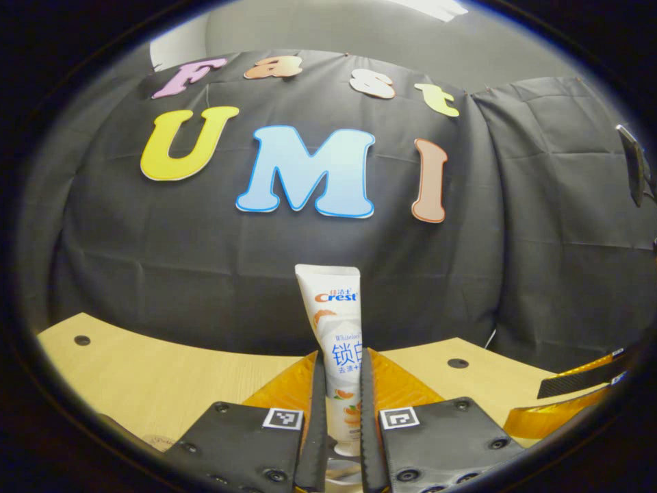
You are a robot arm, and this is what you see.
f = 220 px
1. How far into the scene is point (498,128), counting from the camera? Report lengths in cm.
The photo places point (498,128) at a depth of 75.4 cm.
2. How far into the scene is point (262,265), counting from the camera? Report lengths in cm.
The photo places point (262,265) at a depth of 60.6 cm.
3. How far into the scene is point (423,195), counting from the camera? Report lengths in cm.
The photo places point (423,195) at a depth of 69.5 cm.
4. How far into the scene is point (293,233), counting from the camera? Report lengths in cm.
The photo places point (293,233) at a depth of 62.8 cm.
